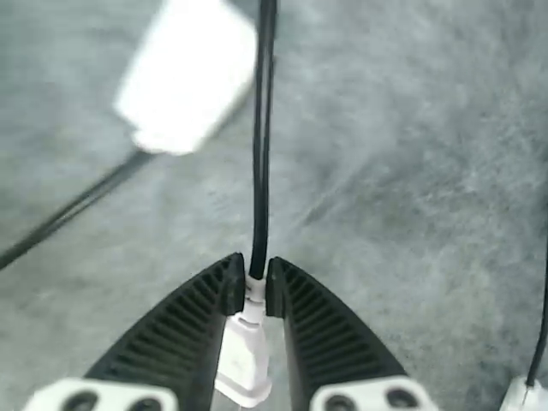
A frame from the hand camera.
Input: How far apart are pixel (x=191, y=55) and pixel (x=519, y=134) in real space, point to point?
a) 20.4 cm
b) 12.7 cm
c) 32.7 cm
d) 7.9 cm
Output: b
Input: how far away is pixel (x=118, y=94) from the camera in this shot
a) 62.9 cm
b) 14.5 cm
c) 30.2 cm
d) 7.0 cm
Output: b
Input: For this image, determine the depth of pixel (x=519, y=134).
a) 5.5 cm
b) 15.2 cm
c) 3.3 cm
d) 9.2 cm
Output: b
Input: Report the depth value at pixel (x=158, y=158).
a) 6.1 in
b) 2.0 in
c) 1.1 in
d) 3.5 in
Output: a
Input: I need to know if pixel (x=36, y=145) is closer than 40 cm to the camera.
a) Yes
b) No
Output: a
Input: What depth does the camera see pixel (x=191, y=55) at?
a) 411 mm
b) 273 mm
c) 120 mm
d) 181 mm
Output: c
